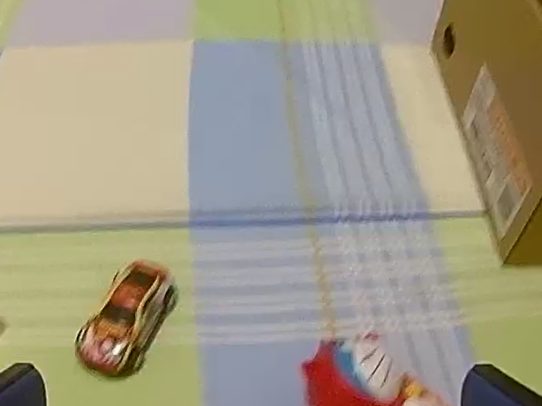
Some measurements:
Q1. Before I do anything, I need to know how wide the toy car at (114, 341) is. Report lengths in inches. Use a full sentence.
A1. The toy car at (114, 341) is roughly 1.1 in across.

Q2. What depth does the camera see the toy car at (114, 341) at (inches)? Use a full sentence.
A2. Measured from the camera, the toy car at (114, 341) is 12.0 in away.

